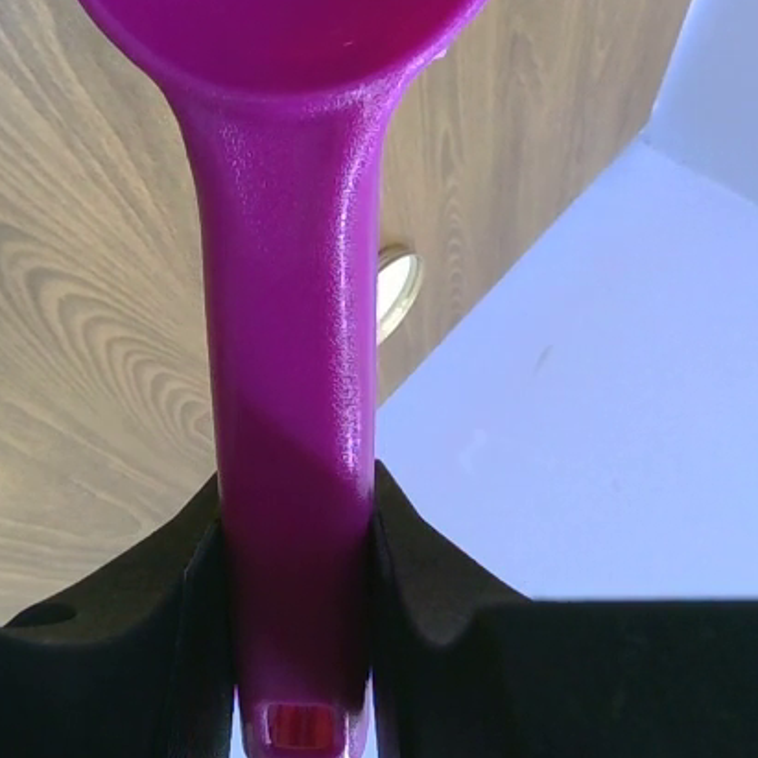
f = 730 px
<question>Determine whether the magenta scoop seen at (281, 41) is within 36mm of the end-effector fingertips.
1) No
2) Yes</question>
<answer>1</answer>
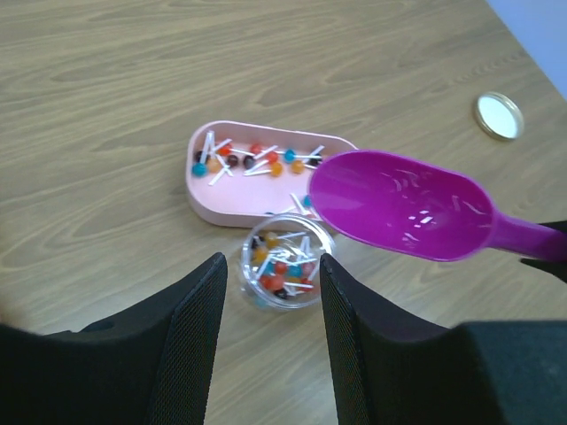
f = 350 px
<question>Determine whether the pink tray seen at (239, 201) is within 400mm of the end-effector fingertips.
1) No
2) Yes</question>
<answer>2</answer>
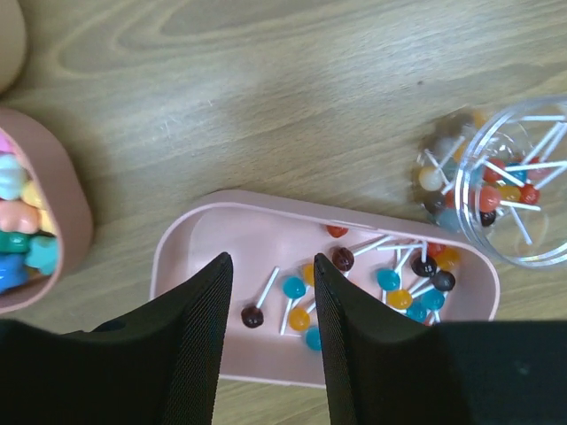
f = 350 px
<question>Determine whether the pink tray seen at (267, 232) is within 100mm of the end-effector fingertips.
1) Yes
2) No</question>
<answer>1</answer>
